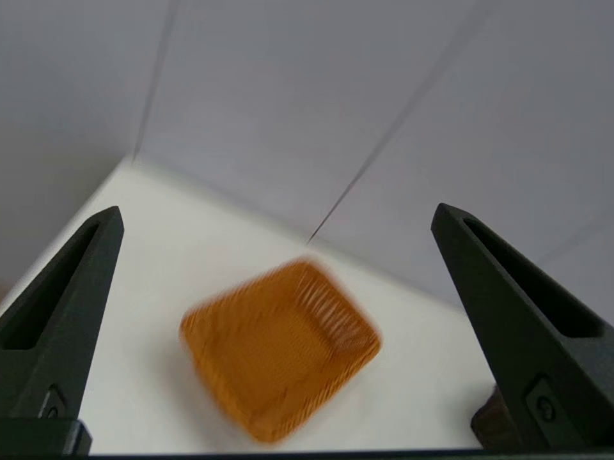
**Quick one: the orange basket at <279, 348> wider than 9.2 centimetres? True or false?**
True.

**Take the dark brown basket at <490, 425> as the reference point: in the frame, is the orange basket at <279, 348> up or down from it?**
Up.

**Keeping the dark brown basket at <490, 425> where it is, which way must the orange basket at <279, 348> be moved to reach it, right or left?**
Right.

